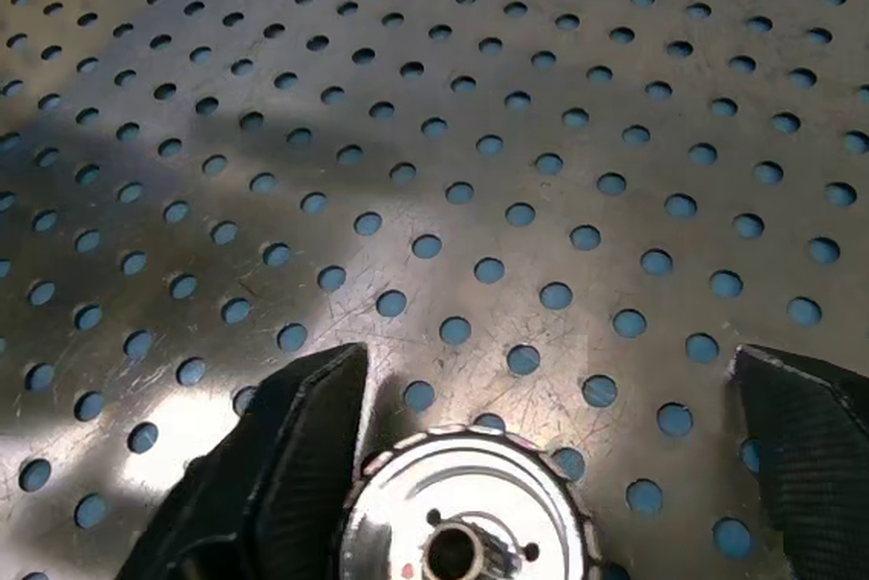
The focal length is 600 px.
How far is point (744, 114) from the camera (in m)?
0.132
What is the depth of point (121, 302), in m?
0.129
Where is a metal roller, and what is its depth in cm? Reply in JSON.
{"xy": [467, 557], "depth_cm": 8.1}
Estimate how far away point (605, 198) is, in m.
0.127
